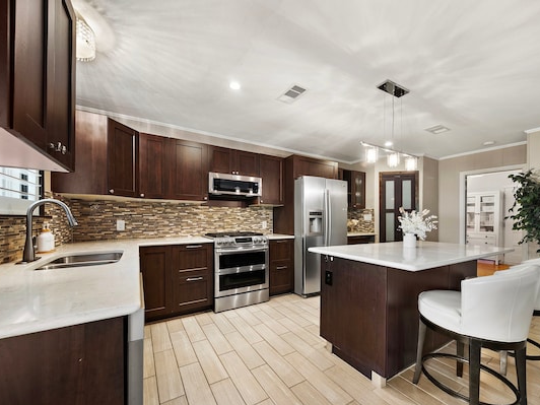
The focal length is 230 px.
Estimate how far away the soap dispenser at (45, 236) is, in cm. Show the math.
Endpoints: (45, 222), (45, 253)
Actual size ≈ 24.3 cm
Size in pixels = 253 - 222 = 31 px
Distance = focal length × actual size / size in pixels = 230 × 24.3 / 31 = 180.3 cm
